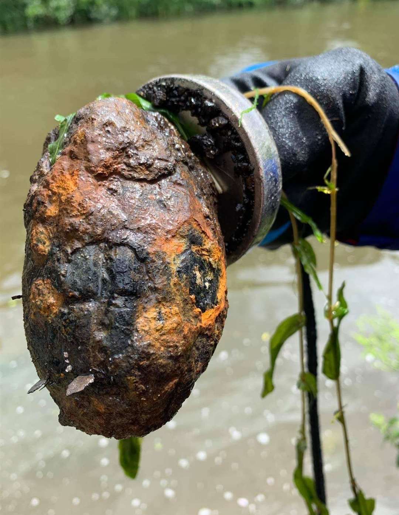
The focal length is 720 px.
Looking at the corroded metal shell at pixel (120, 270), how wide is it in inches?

2.1 inches.

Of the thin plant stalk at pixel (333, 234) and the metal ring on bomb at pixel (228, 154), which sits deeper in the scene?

The thin plant stalk.

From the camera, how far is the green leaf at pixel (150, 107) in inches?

9.1 inches.

